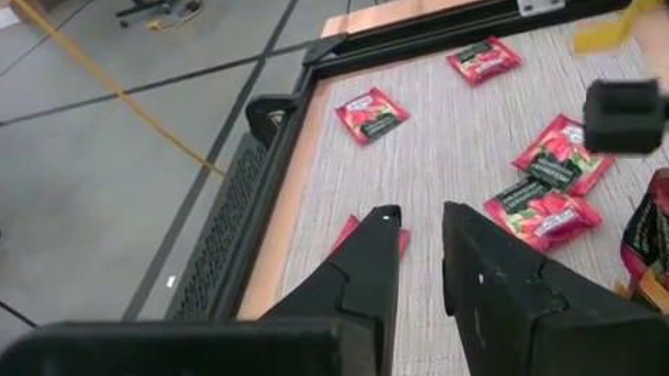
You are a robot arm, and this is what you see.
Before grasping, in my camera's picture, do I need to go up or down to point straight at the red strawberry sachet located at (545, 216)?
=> down
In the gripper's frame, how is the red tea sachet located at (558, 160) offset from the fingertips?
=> right: 0.146 meters, down: 0.099 meters, forward: 0.265 meters
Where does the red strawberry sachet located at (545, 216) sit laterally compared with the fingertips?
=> right: 0.123 meters
